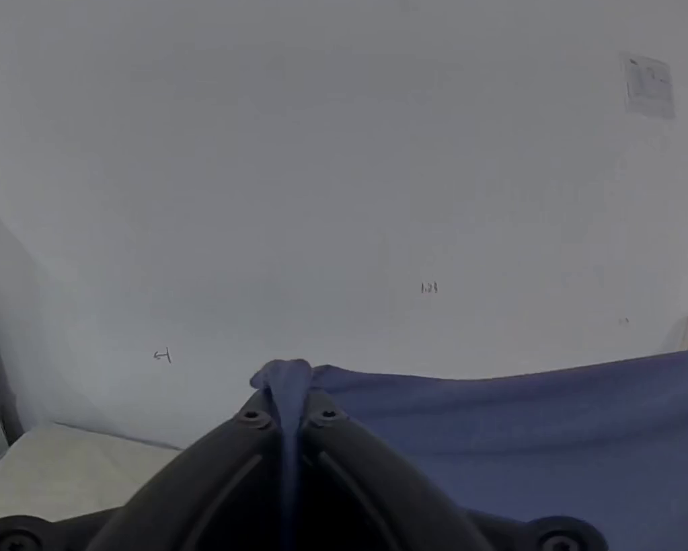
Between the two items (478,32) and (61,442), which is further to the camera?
(61,442)

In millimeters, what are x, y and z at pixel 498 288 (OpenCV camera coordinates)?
(361, 37, 864)

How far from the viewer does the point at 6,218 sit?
2.549ft

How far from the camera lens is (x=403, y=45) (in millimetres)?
713

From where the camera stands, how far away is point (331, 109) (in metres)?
0.747

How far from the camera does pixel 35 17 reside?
627 millimetres

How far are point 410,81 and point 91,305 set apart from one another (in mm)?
949

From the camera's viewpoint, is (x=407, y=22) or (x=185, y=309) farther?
(x=185, y=309)

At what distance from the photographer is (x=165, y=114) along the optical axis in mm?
733

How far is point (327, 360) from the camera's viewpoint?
895 millimetres

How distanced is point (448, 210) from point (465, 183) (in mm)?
69

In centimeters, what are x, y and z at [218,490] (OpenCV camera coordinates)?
(-2.3, 4.3, 6.6)

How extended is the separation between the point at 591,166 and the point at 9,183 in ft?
5.010

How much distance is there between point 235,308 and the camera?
2.809 ft

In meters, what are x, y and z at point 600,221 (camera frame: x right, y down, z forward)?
(0.650, -0.112, 0.834)

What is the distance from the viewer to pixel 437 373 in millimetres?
914

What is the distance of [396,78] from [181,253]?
2.024 feet

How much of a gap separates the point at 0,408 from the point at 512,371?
1.647 metres

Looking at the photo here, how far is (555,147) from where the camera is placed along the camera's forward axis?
78.3 cm

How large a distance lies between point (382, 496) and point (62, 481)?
99.1 centimetres
